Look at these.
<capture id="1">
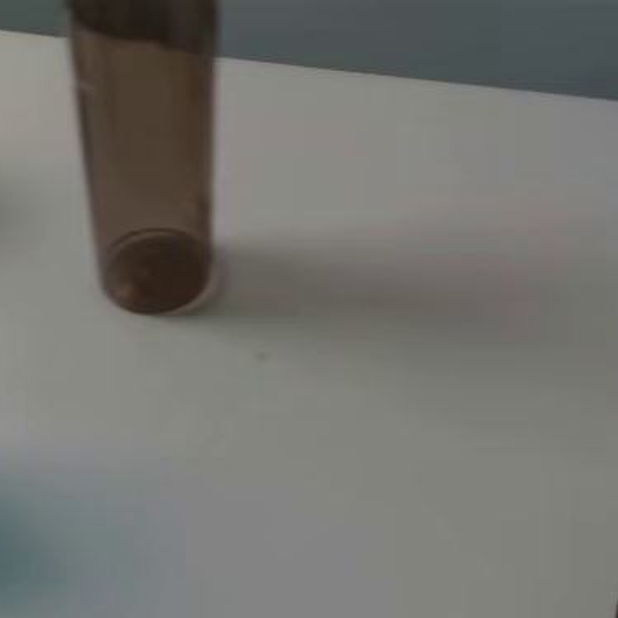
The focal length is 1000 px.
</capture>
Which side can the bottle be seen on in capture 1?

left

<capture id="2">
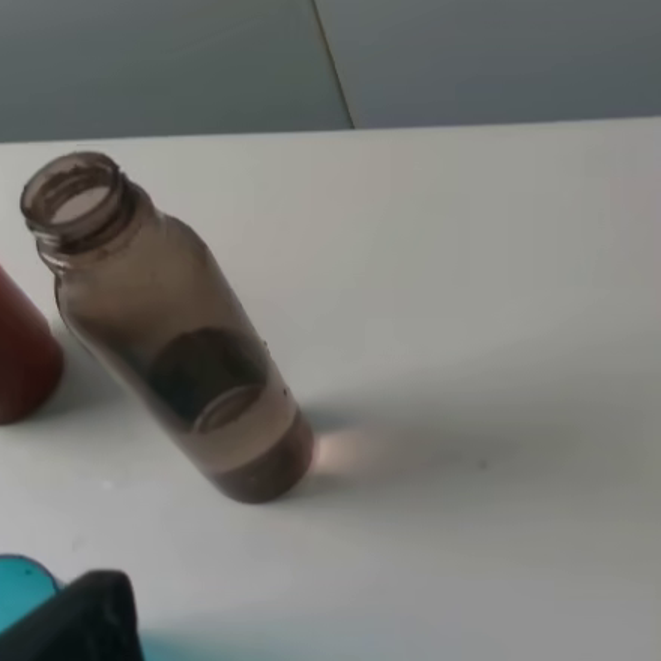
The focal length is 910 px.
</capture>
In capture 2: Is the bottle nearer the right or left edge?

left

